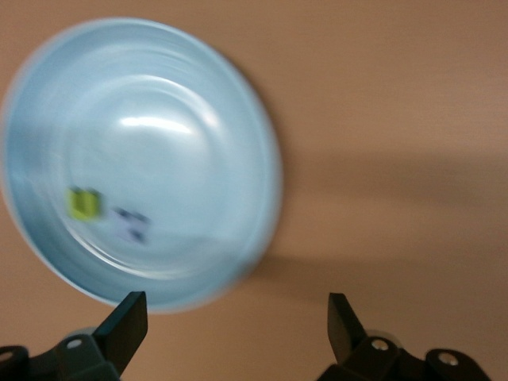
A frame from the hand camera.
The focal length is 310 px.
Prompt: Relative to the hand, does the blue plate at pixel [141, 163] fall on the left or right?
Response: For the blue plate at pixel [141, 163], it's left.

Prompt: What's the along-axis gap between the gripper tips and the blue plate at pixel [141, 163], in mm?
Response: Estimated 72 mm.

